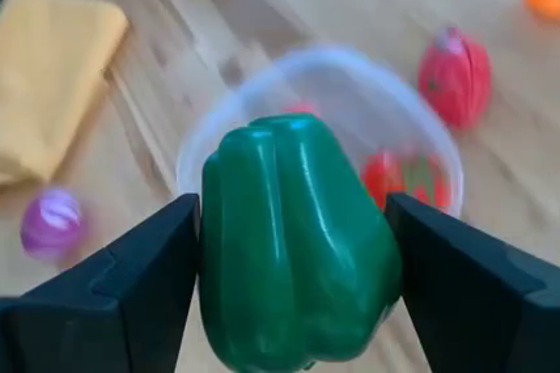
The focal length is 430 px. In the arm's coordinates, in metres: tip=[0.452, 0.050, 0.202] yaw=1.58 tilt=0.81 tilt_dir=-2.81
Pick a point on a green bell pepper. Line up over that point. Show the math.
Green bell pepper: at (297, 244)
Spot straight below the gripper: (297, 212)
Error right in the image ≈ 0.004 m
Error up in the image ≈ -0.011 m
Image right, in the arm's axes = (cos(yaw), sin(yaw)) = (cos(1.58), sin(1.58)) = (-0.009, 1.000)
Image up, in the arm's axes = (-sin(yaw), cos(yaw)) = (-1.000, -0.009)
Move = error right × image right + error up × image up = 0.004 × (-0.009, 1.000) + (-0.011) × (-1.000, -0.009) = (0.011, 0.004) m
Goal = tip + move = (0.452, 0.050) + (0.011, 0.004) = (0.463, 0.054) m
Length of the move = √(0.011² + 0.004²) = 0.012 m
Already lined up (within 0.02 m)? 0.012 < 0.02, so yes
